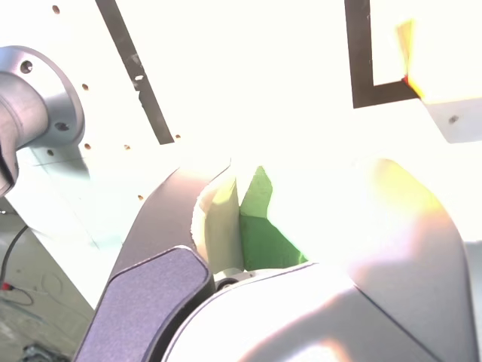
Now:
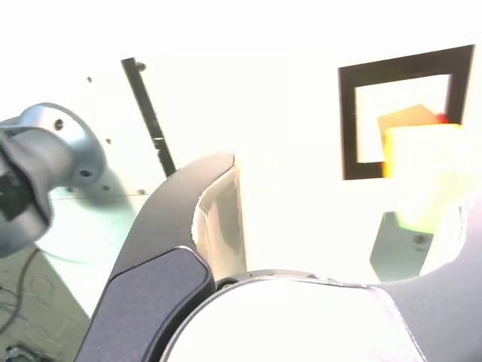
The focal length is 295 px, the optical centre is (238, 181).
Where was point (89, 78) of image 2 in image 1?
[55, 7]
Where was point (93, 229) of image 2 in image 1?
[80, 198]
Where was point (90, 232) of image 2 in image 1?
[77, 202]
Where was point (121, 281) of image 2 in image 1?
on the gripper
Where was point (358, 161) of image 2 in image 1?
[376, 83]
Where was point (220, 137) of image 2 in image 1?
[208, 68]
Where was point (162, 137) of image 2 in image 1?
[143, 76]
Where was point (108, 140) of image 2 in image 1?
[84, 86]
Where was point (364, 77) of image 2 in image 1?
out of view
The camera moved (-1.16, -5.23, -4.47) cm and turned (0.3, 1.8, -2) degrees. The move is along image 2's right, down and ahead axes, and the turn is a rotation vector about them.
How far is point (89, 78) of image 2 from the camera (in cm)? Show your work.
In image 1: (55, 7)
Lens distortion: small
With the camera's turn undone = (55, 7) rotated by (-0.3, -1.8, 2) degrees = (49, -1)
Parallax in y = -1 - 78 = -79 px
Pixels from centre = -1 - 181 = -182 px
Depth = (focal length * move down - pixels from centre * move ahead) / parallax = (295 * (-5.23) - (-182) * (-4.47)) / (-79) = (-1542.85 - 813.54) / (-79) = -2356.39 / (-79) = 29.8 cm
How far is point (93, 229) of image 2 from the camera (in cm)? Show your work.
In image 1: (80, 198)
Lens distortion: small
With the camera's turn undone = (80, 198) rotated by (-0.3, -1.8, 2) degrees = (67, 194)
Parallax in y = 194 - 229 = -35 px
Pixels from centre = 194 - 181 = 13 px
Depth = (focal length * move down - pixels from centre * move ahead) / parallax = (295 * (-5.23) - 13 * (-4.47)) / (-35) = (-1542.85 - (-58.11)) / (-35) = -1484.74 / (-35) = 42.4 cm
